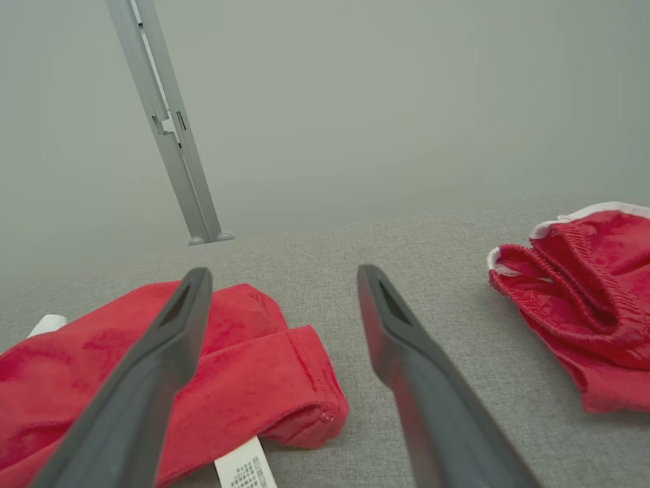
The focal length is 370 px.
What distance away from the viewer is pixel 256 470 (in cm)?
17.8

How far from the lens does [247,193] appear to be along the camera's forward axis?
0.751m

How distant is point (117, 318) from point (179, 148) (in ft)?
1.753

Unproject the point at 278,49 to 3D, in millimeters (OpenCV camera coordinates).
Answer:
(-80, -336, 627)

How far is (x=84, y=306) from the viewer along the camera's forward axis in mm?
359

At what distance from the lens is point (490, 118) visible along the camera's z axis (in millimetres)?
700

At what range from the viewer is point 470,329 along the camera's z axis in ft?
0.919

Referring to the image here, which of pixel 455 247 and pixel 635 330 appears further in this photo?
pixel 455 247

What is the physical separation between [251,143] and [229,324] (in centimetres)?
51.4

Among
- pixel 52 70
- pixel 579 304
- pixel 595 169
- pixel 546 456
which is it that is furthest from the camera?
pixel 595 169

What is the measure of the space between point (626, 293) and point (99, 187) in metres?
0.839

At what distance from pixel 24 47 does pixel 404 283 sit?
0.786m

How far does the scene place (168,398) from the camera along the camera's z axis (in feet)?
0.240

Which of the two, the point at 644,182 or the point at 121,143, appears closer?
the point at 121,143

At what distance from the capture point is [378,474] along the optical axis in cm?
19.8

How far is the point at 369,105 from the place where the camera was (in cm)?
67.9

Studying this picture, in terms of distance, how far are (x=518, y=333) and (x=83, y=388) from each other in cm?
29.3

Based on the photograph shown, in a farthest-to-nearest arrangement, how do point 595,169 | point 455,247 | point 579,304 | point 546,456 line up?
point 595,169
point 455,247
point 579,304
point 546,456

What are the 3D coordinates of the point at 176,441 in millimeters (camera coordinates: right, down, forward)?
(-79, 107, 186)

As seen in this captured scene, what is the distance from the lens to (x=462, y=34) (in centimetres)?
63.5

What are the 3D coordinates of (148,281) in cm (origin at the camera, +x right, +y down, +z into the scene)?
(-20.1, 4.3, 39.4)

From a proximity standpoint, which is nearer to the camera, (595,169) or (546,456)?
(546,456)

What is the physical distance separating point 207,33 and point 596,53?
65.4cm
